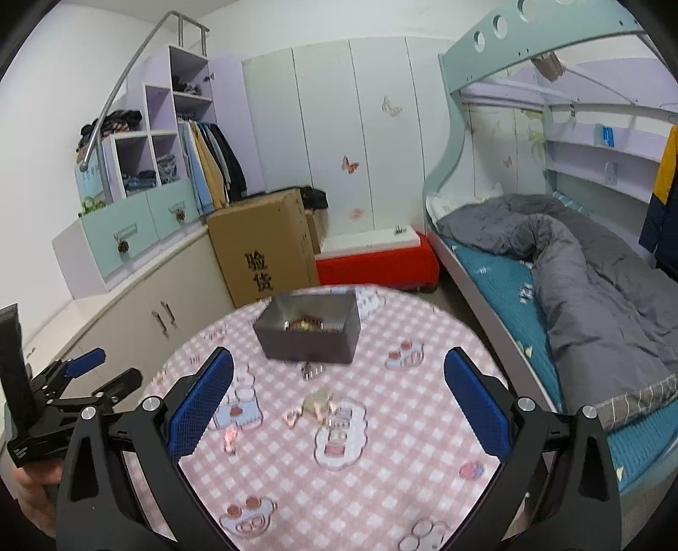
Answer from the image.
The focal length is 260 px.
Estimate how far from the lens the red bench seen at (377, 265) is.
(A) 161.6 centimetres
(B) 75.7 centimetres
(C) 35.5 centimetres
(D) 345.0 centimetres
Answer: (A)
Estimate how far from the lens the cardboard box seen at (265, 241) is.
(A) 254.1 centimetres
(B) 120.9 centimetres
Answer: (B)
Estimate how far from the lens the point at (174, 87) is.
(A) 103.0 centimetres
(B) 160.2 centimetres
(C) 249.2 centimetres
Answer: (A)
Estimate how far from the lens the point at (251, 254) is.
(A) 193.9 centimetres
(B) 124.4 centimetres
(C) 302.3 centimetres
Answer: (B)
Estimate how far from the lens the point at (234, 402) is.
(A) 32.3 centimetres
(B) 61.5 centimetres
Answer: (A)
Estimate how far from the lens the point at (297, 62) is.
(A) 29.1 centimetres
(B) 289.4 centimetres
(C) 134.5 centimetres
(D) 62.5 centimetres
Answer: (C)
